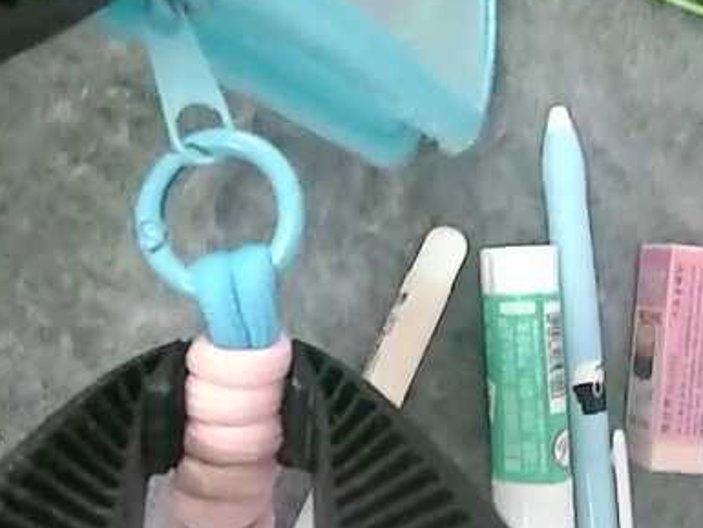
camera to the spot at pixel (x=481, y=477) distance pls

Roughly 9.0 inches.

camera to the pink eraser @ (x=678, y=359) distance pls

Roughly 9.0 inches.

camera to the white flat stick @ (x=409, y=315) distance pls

Roughly 8.7 inches.

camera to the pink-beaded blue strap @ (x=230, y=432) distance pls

Roughly 4.8 inches.

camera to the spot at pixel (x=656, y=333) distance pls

Roughly 9.0 inches.

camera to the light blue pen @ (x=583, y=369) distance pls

Roughly 8.9 inches.

